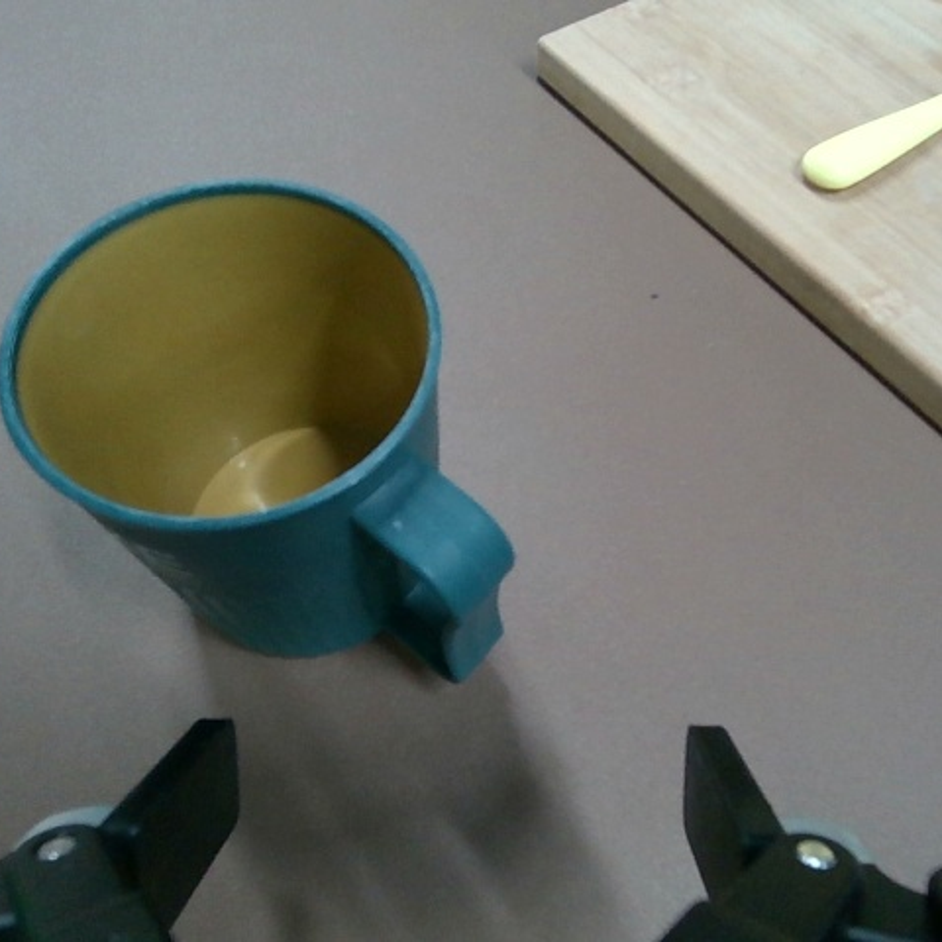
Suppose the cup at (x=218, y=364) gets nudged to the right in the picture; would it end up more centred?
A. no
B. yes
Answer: B
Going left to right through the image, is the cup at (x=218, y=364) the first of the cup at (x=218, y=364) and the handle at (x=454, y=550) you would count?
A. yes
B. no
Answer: A
